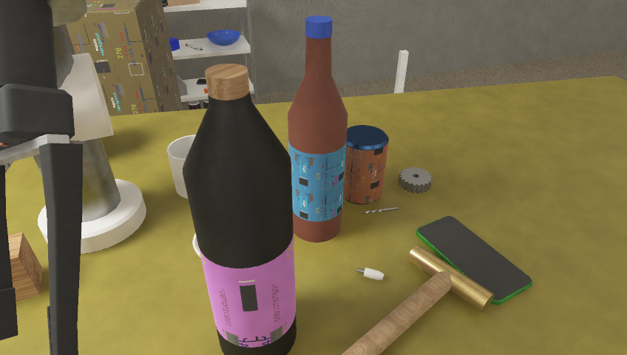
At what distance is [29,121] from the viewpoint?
0.698 ft

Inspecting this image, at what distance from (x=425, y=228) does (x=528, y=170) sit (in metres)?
0.28

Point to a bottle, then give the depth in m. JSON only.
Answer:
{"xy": [317, 140], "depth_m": 0.493}

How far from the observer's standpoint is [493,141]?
831 millimetres

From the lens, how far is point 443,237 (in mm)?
587

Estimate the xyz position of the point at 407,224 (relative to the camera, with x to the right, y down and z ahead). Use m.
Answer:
(0.144, 0.072, 0.623)

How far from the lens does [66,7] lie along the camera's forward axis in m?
0.26

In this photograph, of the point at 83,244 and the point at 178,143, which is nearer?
the point at 83,244

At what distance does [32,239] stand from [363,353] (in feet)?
1.64

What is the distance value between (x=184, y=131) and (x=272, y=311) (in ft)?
1.88

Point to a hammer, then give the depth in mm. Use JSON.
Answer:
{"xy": [421, 302], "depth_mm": 476}

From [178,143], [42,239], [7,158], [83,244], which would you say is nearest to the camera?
[7,158]

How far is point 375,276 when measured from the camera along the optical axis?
52.7 cm

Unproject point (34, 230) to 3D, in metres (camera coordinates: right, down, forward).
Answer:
(-0.416, 0.079, 0.608)

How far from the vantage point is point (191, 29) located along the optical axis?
7.987 ft

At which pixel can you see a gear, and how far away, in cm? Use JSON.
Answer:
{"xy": [415, 180], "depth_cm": 68.9}

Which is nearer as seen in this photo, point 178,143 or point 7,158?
point 7,158

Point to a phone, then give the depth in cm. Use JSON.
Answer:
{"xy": [474, 258], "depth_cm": 55.5}

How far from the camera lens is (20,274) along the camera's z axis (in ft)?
1.59

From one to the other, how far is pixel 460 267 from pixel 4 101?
51.0 cm

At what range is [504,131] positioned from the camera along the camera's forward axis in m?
0.87
